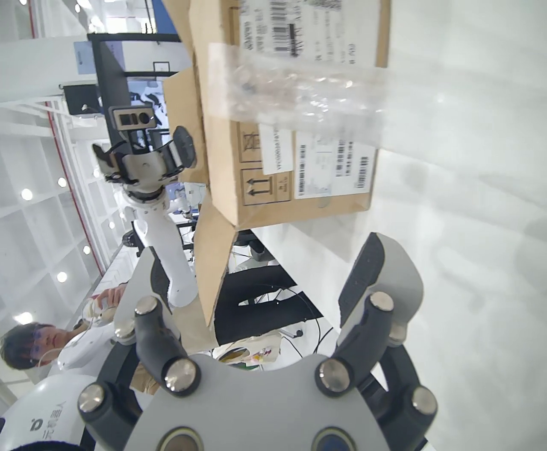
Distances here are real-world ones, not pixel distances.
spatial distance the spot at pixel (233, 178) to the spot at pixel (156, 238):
372 mm.
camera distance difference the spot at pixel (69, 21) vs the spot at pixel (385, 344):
3069 mm.
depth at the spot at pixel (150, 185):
343 mm.
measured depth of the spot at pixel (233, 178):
176 mm.
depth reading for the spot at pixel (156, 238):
464 mm.
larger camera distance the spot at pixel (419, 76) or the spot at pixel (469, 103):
The spot at pixel (419, 76).
